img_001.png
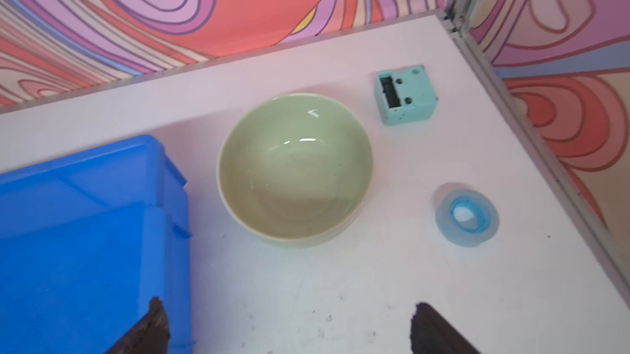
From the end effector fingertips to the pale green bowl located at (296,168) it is 10 inches.
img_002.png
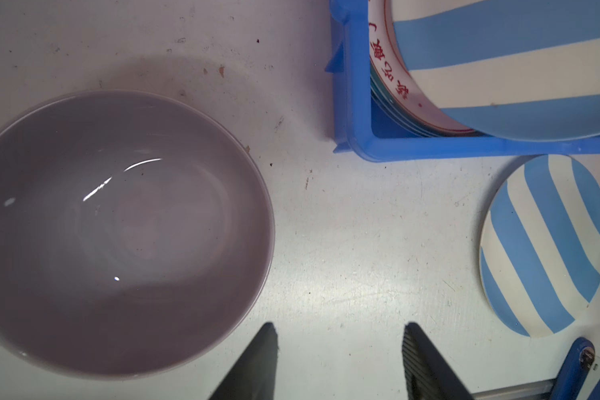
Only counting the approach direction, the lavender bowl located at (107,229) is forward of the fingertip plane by 4 inches.
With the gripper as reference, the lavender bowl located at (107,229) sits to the left.
